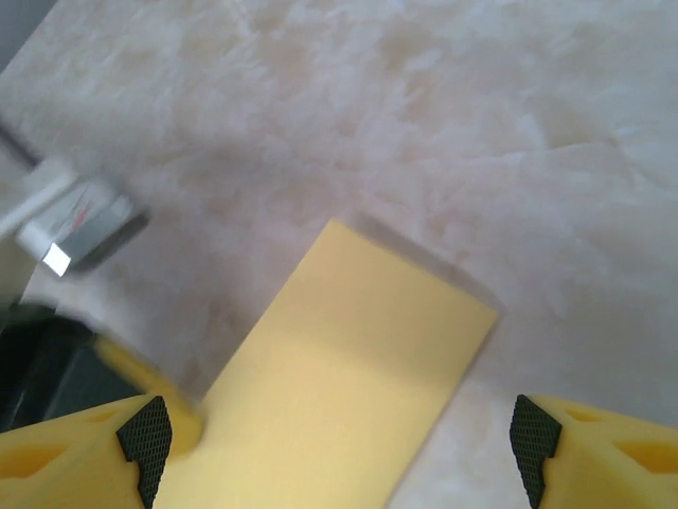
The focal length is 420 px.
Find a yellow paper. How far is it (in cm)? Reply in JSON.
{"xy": [331, 397], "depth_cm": 20.2}
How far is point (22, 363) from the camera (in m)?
0.16
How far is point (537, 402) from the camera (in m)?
0.08
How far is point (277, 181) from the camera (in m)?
0.28
